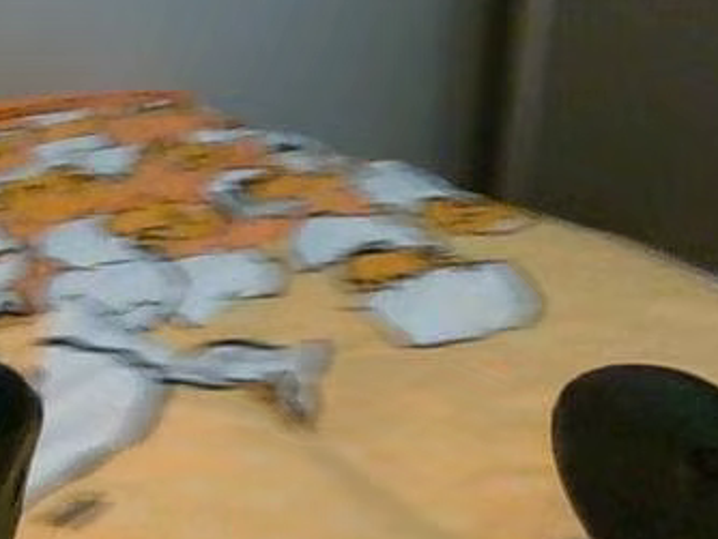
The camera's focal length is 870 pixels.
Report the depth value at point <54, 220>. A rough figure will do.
Somewhere near 76 centimeters.
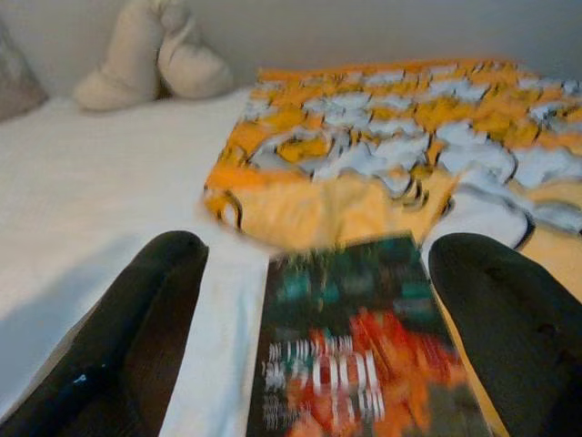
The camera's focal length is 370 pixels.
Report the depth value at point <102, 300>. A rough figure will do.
Somewhere near 7 centimeters.
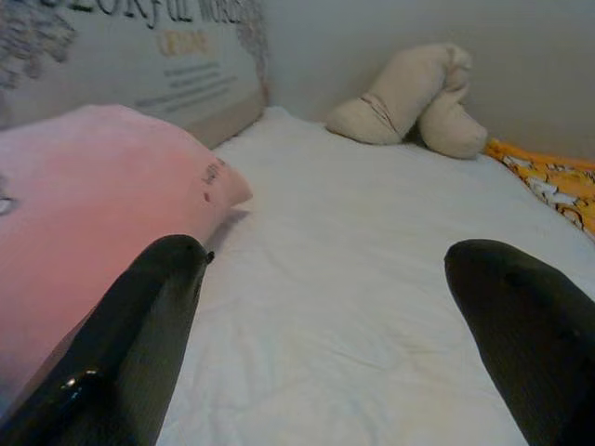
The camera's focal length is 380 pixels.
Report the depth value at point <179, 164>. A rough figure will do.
Somewhere near 39 centimeters.
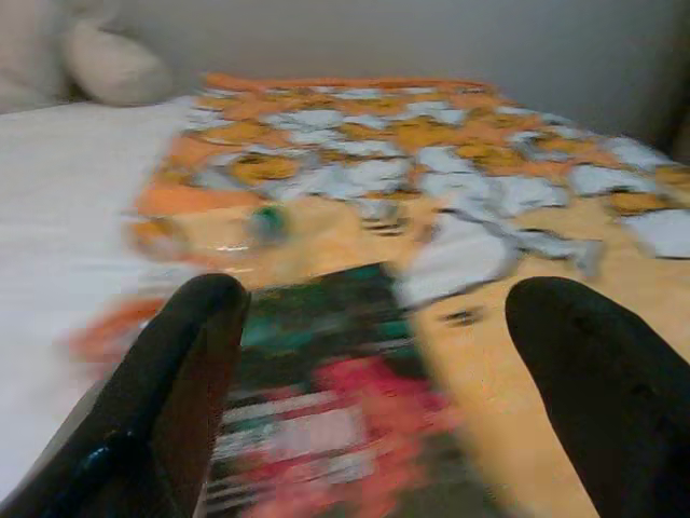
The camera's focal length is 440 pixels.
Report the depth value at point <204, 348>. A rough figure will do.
Somewhere near 7 centimeters.
